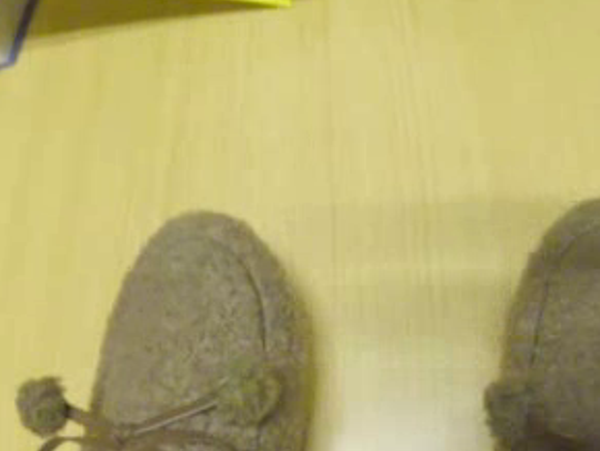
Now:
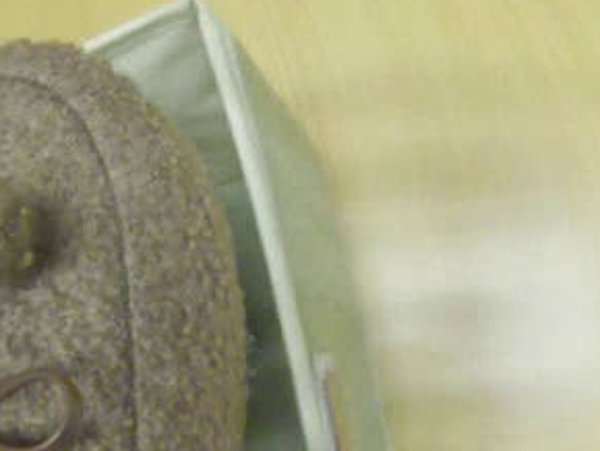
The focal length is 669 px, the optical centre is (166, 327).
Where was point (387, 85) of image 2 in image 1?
out of view
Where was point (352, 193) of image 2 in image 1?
out of view
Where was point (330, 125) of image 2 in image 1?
out of view
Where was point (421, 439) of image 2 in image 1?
out of view
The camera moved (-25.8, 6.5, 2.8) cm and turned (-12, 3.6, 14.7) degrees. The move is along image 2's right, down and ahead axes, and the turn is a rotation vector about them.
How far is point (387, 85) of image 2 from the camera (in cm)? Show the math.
In image 1: out of view, so can't triangulate
Depth ≈ 32.2 cm
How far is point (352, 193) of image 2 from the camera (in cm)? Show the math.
In image 1: out of view, so can't triangulate
Depth ≈ 33.2 cm
